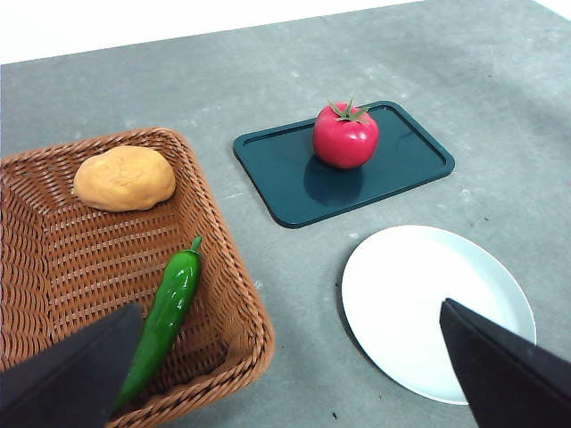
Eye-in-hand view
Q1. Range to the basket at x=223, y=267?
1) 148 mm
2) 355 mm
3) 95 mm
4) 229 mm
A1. 2

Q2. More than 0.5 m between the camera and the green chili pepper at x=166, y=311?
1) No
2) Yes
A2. 1

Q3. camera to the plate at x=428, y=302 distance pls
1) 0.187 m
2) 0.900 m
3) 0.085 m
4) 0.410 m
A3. 4

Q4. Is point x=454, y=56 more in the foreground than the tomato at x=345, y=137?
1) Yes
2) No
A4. 2

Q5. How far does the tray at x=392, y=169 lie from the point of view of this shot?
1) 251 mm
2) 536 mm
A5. 2

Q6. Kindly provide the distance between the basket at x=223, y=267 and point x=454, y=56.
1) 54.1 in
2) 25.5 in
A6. 2

